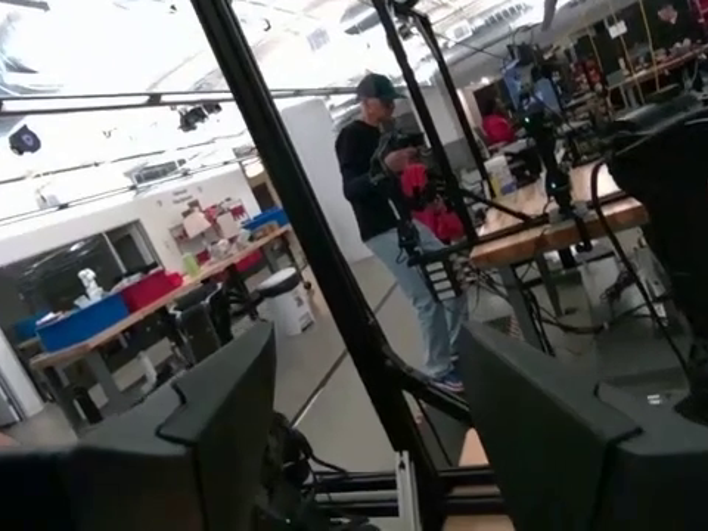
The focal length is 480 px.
> what is distance of the point at (230, 449) to the camera
[feet]
0.2 ft
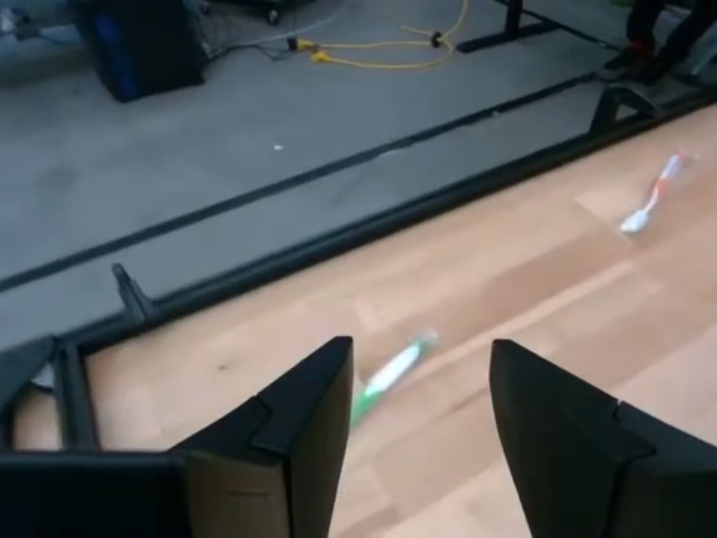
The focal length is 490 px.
> what is distance of the point at (50, 290) to the camera
[feet]
5.4 ft
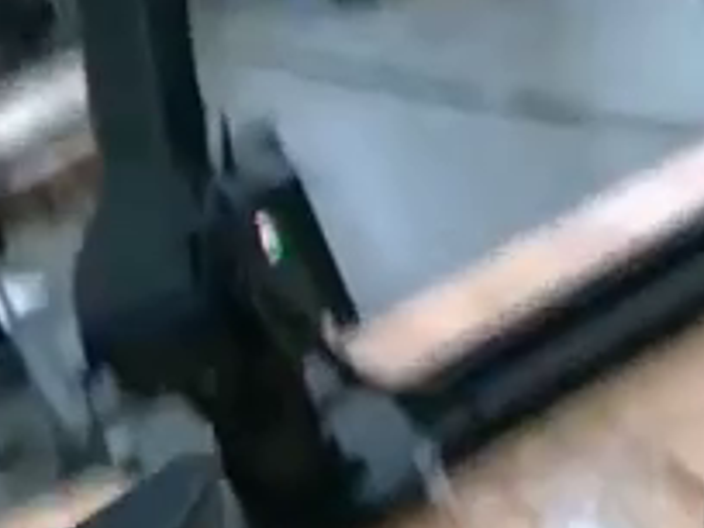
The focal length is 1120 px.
> what is distance of the point at (674, 101) to the camera
[feet]
11.1 ft
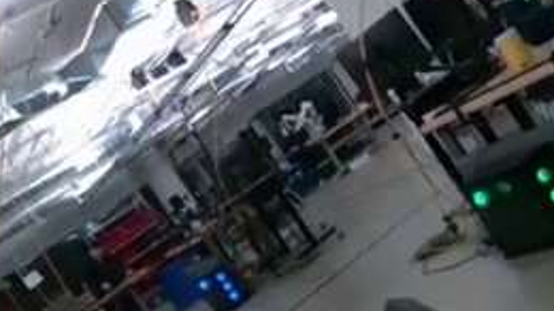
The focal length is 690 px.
> what is distance of the point at (335, 131) to the camera
[feet]
18.6 ft
